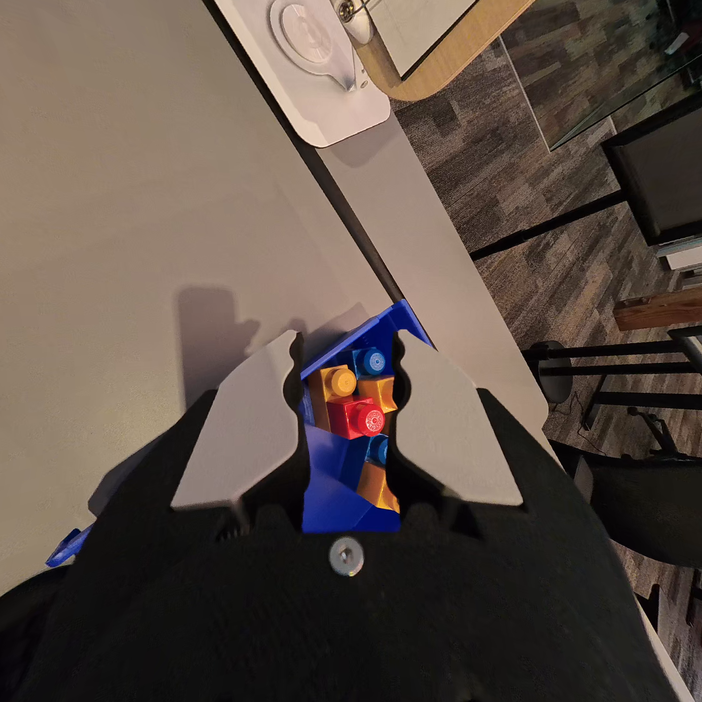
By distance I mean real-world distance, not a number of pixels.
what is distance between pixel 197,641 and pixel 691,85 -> The distance is about 661.1 centimetres.
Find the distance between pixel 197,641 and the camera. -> 4.1 centimetres, roughly.
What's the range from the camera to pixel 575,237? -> Roughly 216.3 centimetres.
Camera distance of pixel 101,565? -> 5.2 centimetres, roughly.
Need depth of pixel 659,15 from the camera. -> About 373.9 centimetres from the camera.
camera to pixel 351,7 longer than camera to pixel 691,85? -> no
